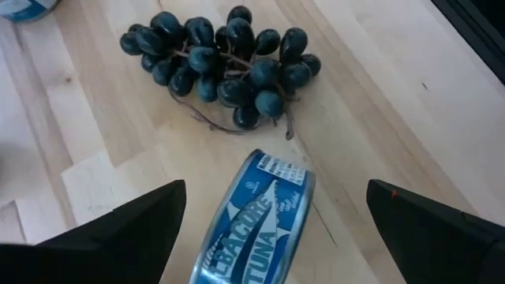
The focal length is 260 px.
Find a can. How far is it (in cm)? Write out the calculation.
Pixel: (246, 255)
Edge pixels: (216, 213), (297, 244)
Apparent size = sqrt((297 - 216)**2 + (244 - 213)**2) = 87 px
Actual size ~ 3.3 cm
Depth = focal length * actual size / apparent size = 260 * 3.3 / 87 = 9.9 cm
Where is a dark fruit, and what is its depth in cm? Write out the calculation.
Pixel: (295, 39)
Edge pixels: (293, 28), (293, 61)
Apparent size = 61 - 28 = 33 px
Actual size ~ 2.1 cm
Depth = focal length * actual size / apparent size = 260 * 2.1 / 33 = 16.5 cm
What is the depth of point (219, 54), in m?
0.171
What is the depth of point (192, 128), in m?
0.197
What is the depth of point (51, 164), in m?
0.210
